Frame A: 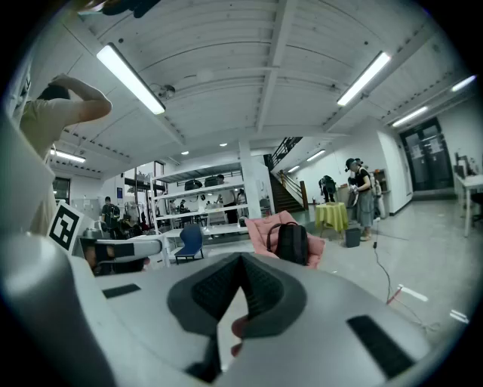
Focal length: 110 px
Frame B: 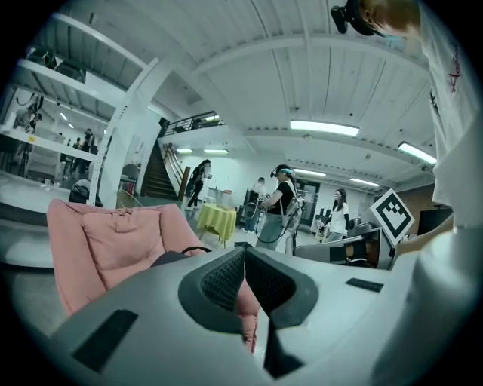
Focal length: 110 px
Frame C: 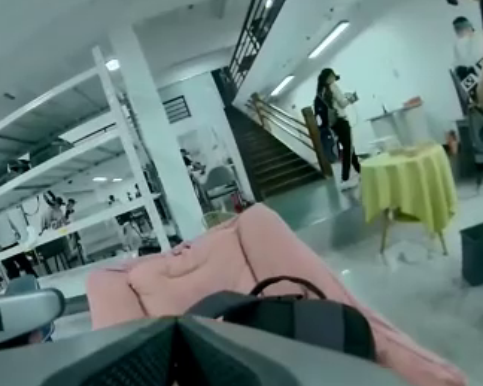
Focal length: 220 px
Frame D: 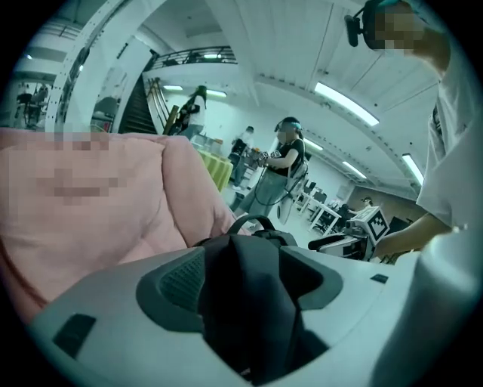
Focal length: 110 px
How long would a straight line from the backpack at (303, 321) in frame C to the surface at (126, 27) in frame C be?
approx. 228cm
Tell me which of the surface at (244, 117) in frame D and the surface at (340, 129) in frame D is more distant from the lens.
the surface at (244, 117) in frame D
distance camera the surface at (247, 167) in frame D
approx. 356cm
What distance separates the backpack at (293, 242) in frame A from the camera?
approx. 99cm
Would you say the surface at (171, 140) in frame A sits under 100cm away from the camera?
no
